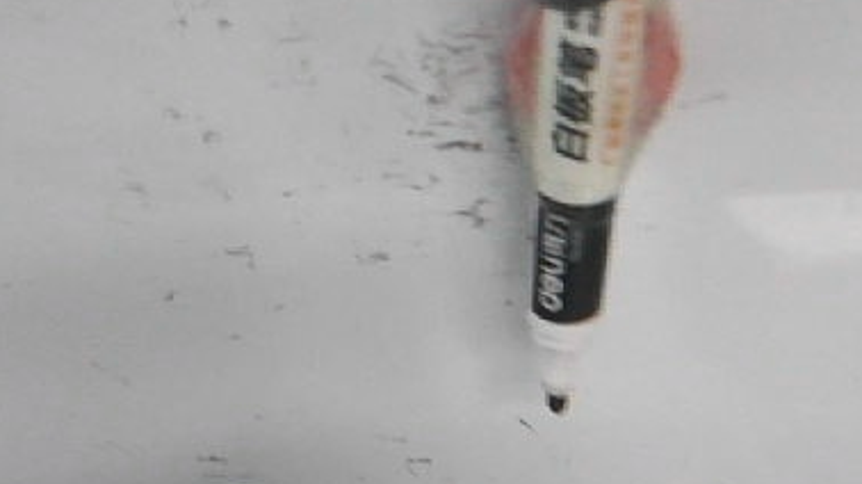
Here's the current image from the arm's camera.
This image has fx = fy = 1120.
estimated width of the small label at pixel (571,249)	0.012 meters
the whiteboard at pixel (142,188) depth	0.223 meters
